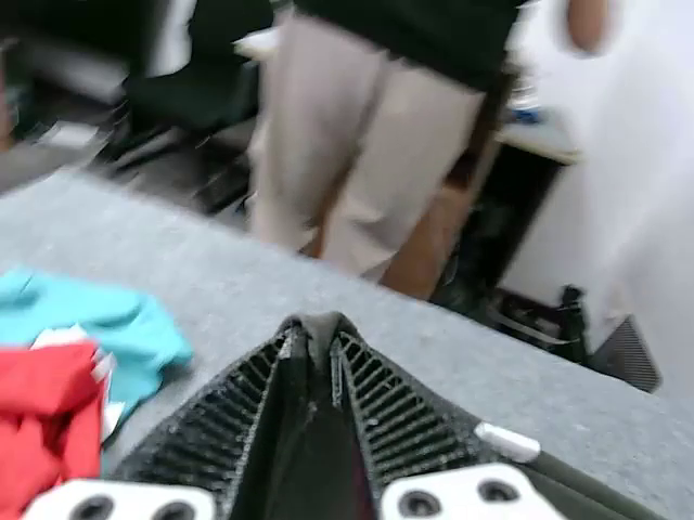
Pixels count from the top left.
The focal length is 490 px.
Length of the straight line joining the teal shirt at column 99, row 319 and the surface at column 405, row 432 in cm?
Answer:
Around 46.4cm
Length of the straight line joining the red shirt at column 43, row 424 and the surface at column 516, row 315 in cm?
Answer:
Around 134.5cm
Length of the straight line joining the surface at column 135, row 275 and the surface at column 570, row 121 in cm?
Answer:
Around 117.7cm
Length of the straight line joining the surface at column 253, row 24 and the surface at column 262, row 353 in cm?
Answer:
Around 174.5cm
